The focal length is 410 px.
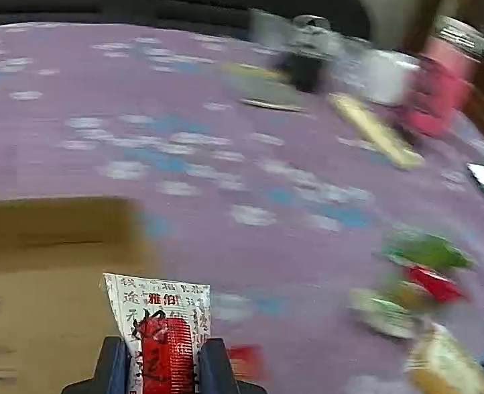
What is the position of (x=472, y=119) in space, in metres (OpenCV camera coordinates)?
(0.797, -0.278, 1.235)

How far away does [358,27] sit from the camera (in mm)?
1553

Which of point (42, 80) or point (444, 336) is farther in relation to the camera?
point (42, 80)

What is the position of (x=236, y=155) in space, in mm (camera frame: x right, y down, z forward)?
(-4, -40, 398)

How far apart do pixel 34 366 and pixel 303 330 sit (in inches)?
6.67

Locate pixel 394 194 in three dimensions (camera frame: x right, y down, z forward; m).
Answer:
(0.166, -0.005, 0.428)

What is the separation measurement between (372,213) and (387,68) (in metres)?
0.306

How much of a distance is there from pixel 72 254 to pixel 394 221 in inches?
11.71

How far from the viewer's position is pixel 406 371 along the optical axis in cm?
25.7

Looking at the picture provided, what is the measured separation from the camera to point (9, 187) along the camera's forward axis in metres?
0.283

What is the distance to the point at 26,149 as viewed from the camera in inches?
12.78

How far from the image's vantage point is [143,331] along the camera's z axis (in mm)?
118

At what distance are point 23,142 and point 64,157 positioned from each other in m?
0.045

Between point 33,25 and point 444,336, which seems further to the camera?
point 33,25

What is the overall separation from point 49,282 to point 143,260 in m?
0.061

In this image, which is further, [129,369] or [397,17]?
[397,17]

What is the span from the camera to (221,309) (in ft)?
0.843

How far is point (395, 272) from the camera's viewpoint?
334 mm

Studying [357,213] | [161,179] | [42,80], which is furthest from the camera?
[42,80]

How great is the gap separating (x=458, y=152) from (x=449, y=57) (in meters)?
0.144

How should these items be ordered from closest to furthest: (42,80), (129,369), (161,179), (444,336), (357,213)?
1. (129,369)
2. (444,336)
3. (161,179)
4. (357,213)
5. (42,80)

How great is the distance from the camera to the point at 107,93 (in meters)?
0.437

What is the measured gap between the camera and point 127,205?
0.260 meters
